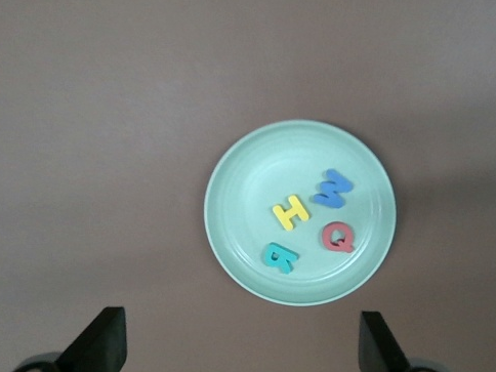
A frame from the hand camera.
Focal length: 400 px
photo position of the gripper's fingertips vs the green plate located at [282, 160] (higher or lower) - lower
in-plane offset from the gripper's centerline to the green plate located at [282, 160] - 2.5 cm right and 6.0 cm up
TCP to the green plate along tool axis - 27.4 cm
